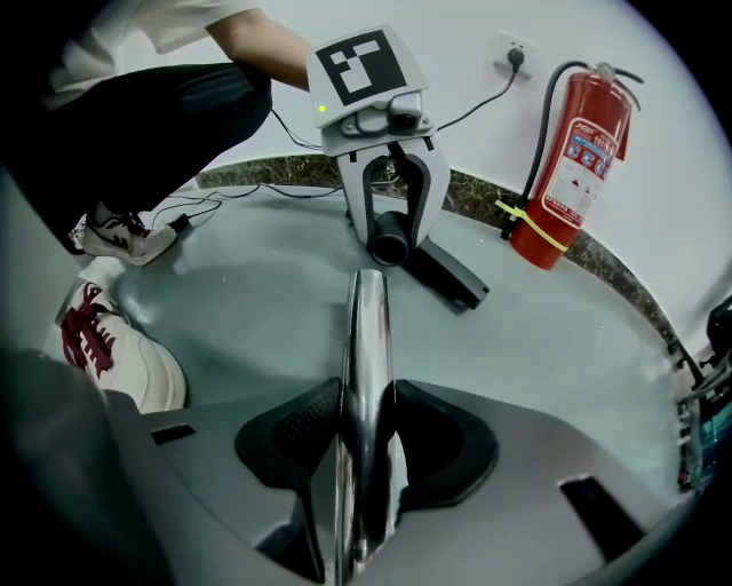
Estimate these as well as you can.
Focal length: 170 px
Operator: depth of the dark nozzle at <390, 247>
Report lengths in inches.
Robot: 6.9
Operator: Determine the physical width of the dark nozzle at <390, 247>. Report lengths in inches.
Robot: 1.3
